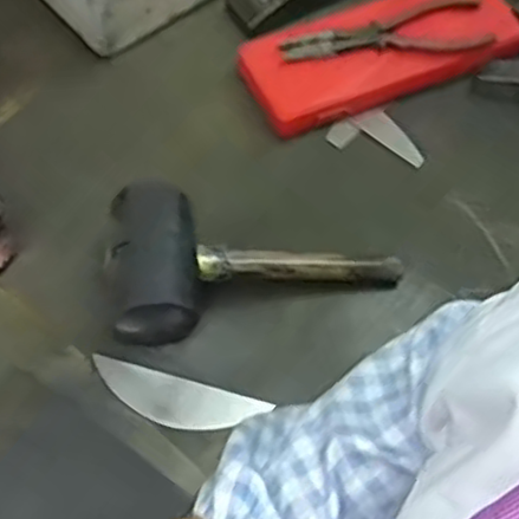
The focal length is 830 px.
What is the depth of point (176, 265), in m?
0.64
